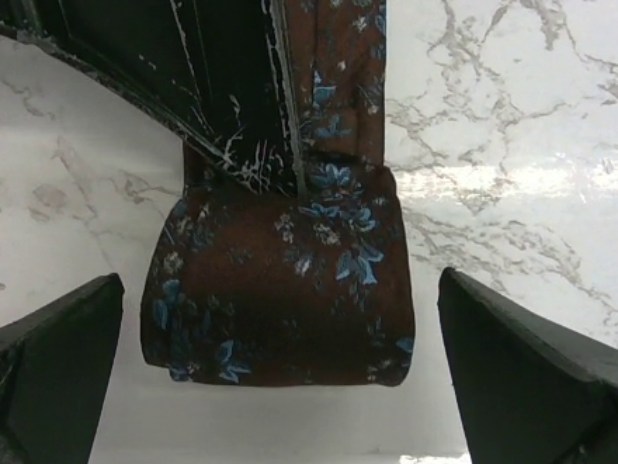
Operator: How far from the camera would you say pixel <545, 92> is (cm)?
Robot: about 18.2 cm
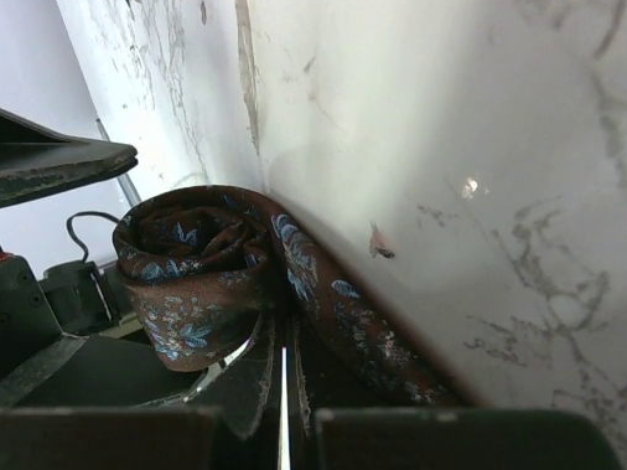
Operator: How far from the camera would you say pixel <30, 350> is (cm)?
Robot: about 18.6 cm
